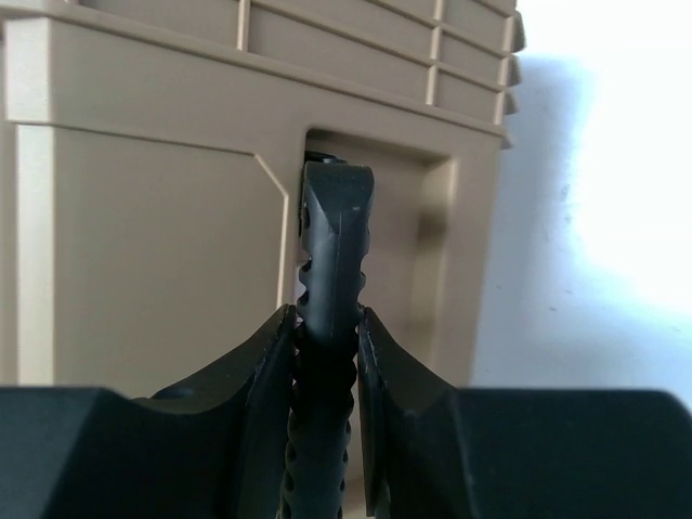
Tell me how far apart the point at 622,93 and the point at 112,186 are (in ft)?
1.347

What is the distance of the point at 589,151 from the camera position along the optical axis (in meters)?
0.381

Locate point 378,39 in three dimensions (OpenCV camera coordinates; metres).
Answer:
(0.013, -0.091, 0.176)

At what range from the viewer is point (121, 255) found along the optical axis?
0.430 feet

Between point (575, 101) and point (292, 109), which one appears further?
point (575, 101)

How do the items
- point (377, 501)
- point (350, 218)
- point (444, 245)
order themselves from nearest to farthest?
point (377, 501), point (350, 218), point (444, 245)

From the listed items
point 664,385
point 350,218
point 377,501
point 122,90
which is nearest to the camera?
point 377,501

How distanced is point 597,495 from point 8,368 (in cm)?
16.6

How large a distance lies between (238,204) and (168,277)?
1.37 inches

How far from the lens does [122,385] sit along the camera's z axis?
135 millimetres

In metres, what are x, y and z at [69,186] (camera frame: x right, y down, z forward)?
(-0.081, -0.021, 0.123)

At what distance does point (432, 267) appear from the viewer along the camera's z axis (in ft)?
0.719

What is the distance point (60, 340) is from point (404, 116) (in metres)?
0.155

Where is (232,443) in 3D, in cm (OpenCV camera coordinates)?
(-1.6, 2.7, 6.1)

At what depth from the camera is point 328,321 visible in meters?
0.111

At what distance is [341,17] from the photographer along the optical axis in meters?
0.167

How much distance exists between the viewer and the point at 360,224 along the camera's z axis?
11.0cm

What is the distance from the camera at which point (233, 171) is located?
0.487ft

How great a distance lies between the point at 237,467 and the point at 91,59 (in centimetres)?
12.3

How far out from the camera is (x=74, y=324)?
0.411 ft

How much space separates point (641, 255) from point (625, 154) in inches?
3.50

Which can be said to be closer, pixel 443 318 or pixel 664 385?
pixel 443 318

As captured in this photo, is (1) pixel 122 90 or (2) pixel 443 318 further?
(2) pixel 443 318
